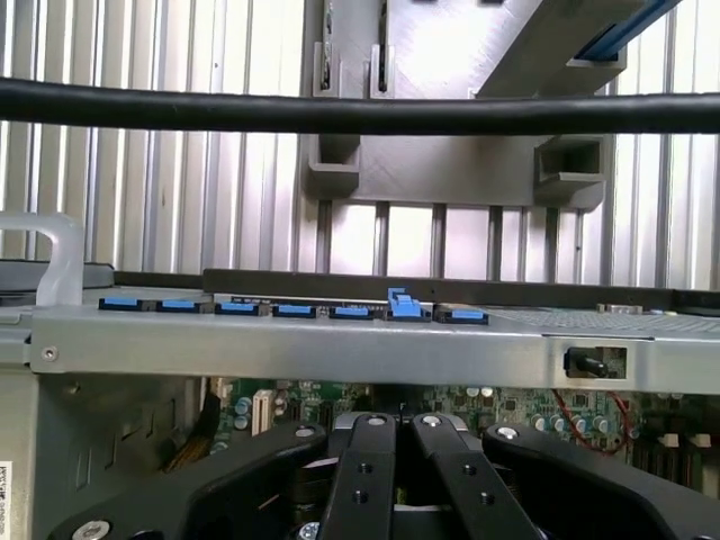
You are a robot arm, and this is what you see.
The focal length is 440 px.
The distance from the camera to the spot at column 640, row 507 is 0.078 m.
The distance from the camera to the spot at column 345, row 191 is 0.312 m.
The distance from the camera to the spot at column 78, row 320 is 0.136 m.
The distance from the camera to the spot at column 84, row 441 is 0.167 m.
The distance from the camera to the spot at column 321, row 187 is 0.306 m.
The distance from the camera to the spot at column 570, row 249 is 0.322 m.
Seen from the camera, the spot at column 365, row 206 lies at a depth of 0.318 m.
